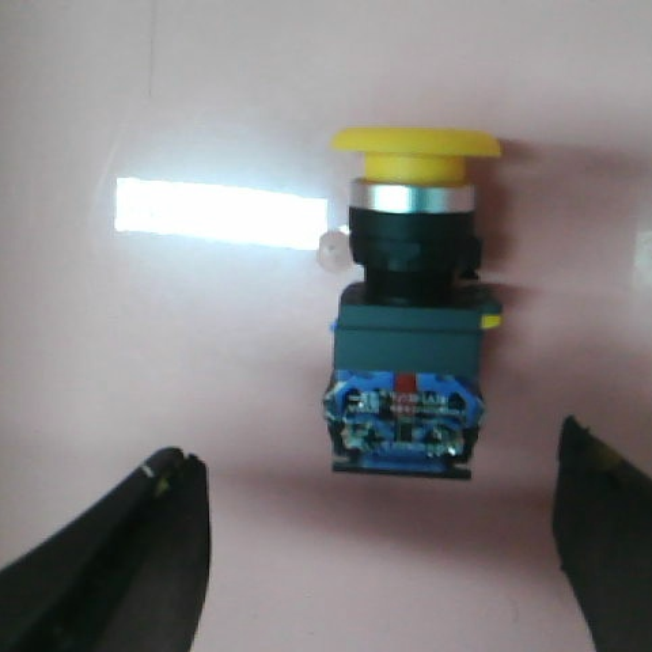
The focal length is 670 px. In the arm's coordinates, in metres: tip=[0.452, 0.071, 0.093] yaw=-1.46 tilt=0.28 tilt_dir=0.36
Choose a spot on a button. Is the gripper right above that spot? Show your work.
Button: pixel (406, 326)
Where the gripper would land: (390, 437)
Error right in the picture ~ 0.004 m
Error up in the picture ~ 0.025 m
Picture right, in the arm's axes = (cos(yaw), sin(yaw)) = (cos(-1.46), sin(-1.46)) = (0.111, -0.994)
Picture up, in the arm's axes = (-sin(yaw), cos(yaw)) = (0.994, 0.111)
Move = error right * picture right + error up * picture up = 0.004 * (0.111, -0.994) + 0.025 * (0.994, 0.111) = (0.025, -0.001) m
Target = tip + move = (0.452, 0.071) + (0.025, -0.001) = (0.477, 0.070) m
Length of the move = sqrt(0.025**2 + (-0.001)**2) = 0.025 m
Lined up (within 0.02 m)? 0.025 >= 0.02, so no
